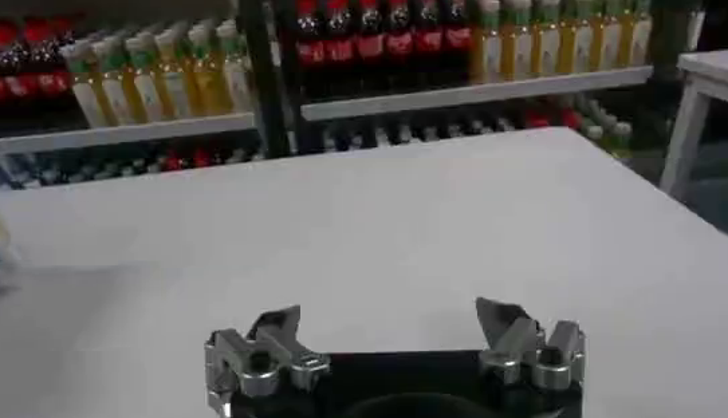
As far as I can tell, point (259,196) is 21.6 in from the camera.
As far as I can tell, point (380,298) is 14.2 in from the camera.
As far as I can tell, point (610,4) is 40.5 in from the camera.
